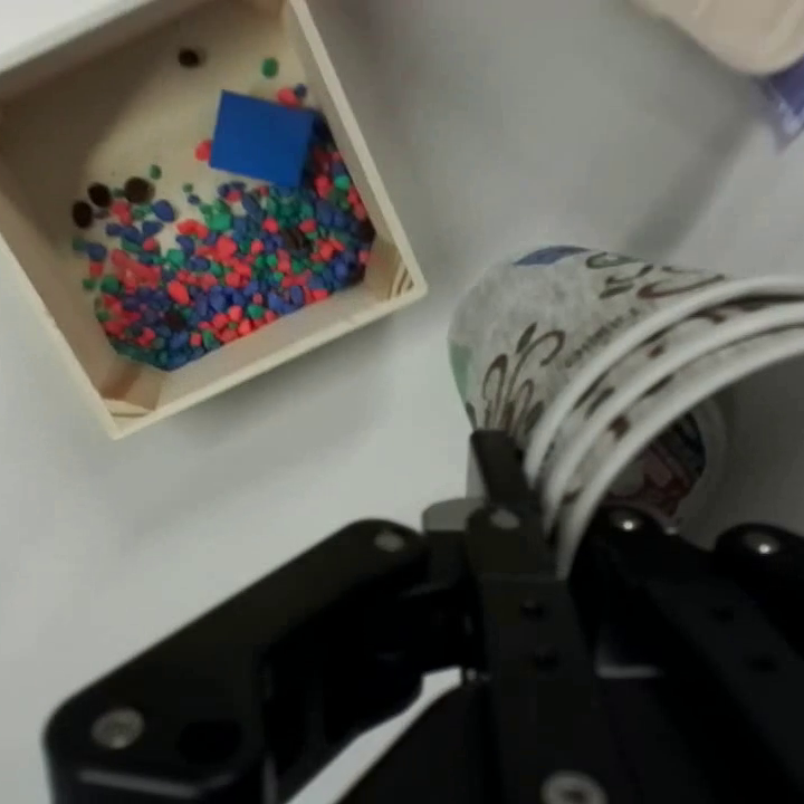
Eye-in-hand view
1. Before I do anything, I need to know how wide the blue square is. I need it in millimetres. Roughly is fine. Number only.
38
